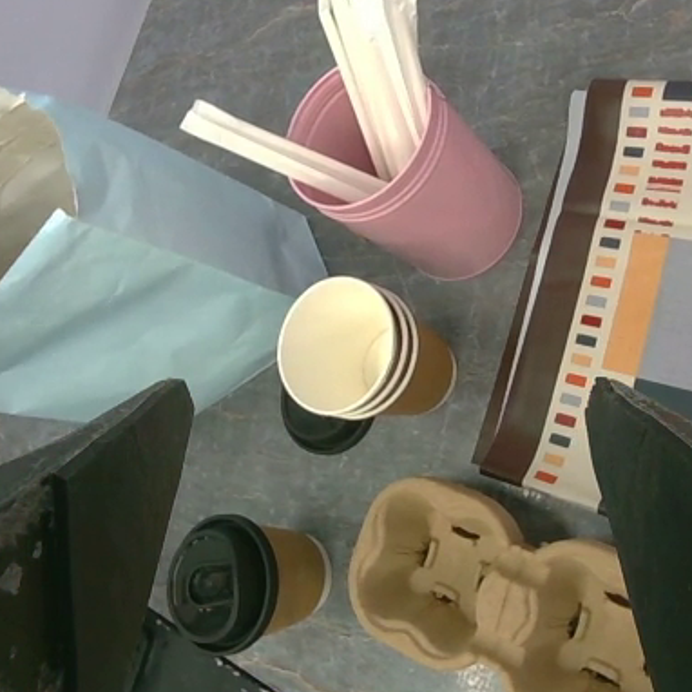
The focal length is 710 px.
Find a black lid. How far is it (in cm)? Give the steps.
Pixel: (225, 576)
Edges: (223, 515), (223, 653)
Size in the image = 653 - 515 = 138 px
Real size ≈ 8.6 cm
Distance from the camera = focal length × real size / size in the image = 710 × 8.6 / 138 = 44.2 cm
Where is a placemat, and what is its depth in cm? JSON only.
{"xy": [631, 287], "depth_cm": 48.1}
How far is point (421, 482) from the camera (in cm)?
45.3
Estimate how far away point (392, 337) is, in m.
0.425
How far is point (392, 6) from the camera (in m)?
0.373
